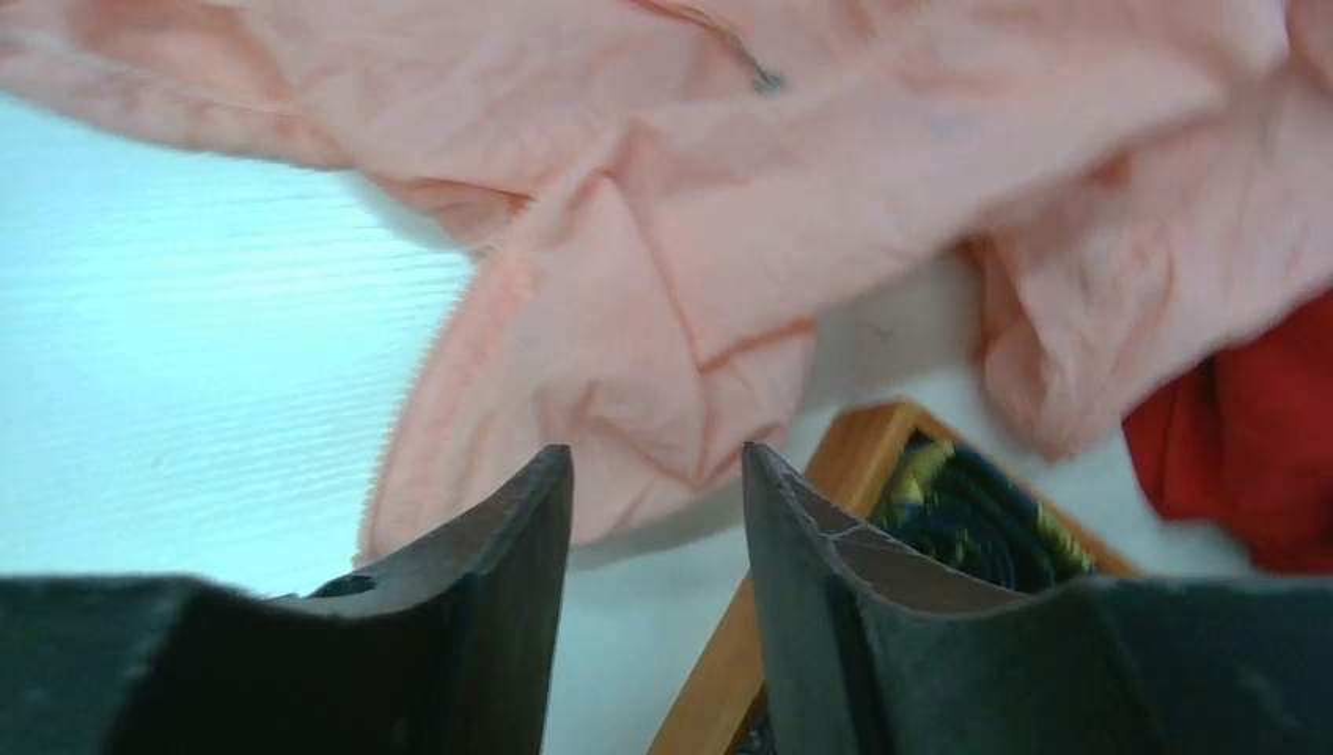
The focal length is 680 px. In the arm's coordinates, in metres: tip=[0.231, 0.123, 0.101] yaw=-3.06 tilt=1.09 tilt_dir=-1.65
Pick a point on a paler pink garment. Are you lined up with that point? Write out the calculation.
Paler pink garment: at (683, 200)
Going straight down, the gripper lands at: (611, 465)
Gap right in the picture ~ 0.021 m
Gap up in the picture ~ 0.082 m
Picture right, in the arm's axes = (cos(yaw), sin(yaw)) = (cos(-3.06), sin(-3.06)) = (-0.997, -0.082)
Picture up, in the arm's axes = (-sin(yaw), cos(yaw)) = (0.082, -0.997)
Move = gap right * picture right + gap up * picture up = 0.021 * (-0.997, -0.082) + 0.082 * (0.082, -0.997) = (-0.014, -0.083) m
Goal = tip + move = (0.231, 0.123) + (-0.014, -0.083) = (0.217, 0.040) m
Length of the move = sqrt((-0.014)**2 + (-0.083)**2) = 0.084 m
Lined up (within 0.02 m)? 0.084 >= 0.02, so no
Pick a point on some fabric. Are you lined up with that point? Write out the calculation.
Fabric: at (1228, 436)
Going straight down, the gripper lands at: (611, 465)
Gap right in the picture ~ 0.234 m
Gap up in the picture ~ 0.014 m
Picture right, in the arm's axes = (cos(yaw), sin(yaw)) = (cos(-3.06), sin(-3.06)) = (-0.997, -0.082)
Picture up, in the arm's axes = (-sin(yaw), cos(yaw)) = (0.082, -0.997)
Move = gap right * picture right + gap up * picture up = 0.234 * (-0.997, -0.082) + 0.014 * (0.082, -0.997) = (-0.232, -0.033) m
Goal = tip + move = (0.231, 0.123) + (-0.232, -0.033) = (-0.001, 0.090) m
Length of the move = sqrt((-0.232)**2 + (-0.033)**2) = 0.234 m
Lined up (within 0.02 m)? 0.234 >= 0.02, so no
